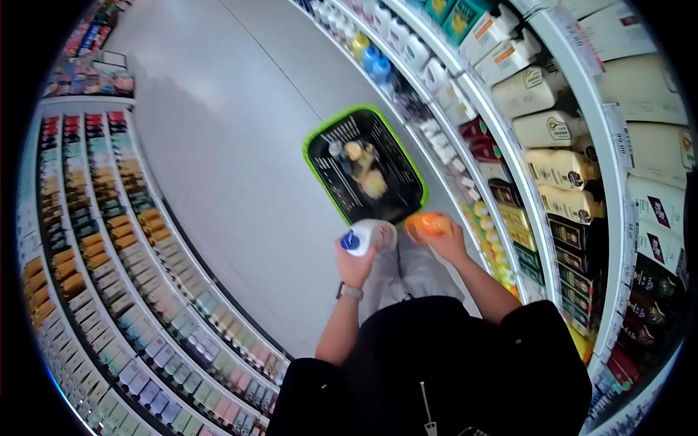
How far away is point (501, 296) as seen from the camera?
0.40m

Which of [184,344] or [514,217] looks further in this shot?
[184,344]

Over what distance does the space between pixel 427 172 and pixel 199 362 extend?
6.105ft

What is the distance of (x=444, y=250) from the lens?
1.637 ft

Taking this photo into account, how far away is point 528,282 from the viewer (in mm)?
810

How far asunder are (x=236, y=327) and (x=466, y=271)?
5.164 ft

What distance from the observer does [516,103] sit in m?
0.34

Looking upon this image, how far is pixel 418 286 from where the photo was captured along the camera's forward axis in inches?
24.65

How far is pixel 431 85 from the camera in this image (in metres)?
0.64

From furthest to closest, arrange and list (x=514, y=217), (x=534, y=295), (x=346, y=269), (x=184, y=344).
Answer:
(x=184, y=344) > (x=534, y=295) > (x=514, y=217) > (x=346, y=269)

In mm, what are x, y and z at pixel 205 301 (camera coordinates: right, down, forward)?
(-1082, 559, 1228)

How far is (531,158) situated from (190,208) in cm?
189.1

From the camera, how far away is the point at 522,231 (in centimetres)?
68.6

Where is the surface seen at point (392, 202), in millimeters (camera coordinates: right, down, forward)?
(189, -111, 1253)

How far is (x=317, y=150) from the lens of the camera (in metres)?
1.00

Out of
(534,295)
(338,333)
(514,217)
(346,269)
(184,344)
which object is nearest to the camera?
(338,333)

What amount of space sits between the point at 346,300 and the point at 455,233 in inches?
11.74

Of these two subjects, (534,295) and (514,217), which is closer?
(514,217)

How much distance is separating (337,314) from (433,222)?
30.5 centimetres

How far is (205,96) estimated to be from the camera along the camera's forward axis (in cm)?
110.7

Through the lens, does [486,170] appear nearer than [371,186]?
Yes

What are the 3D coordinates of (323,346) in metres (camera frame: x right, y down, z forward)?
(-0.078, 0.272, 0.431)

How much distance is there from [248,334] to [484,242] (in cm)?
168.6
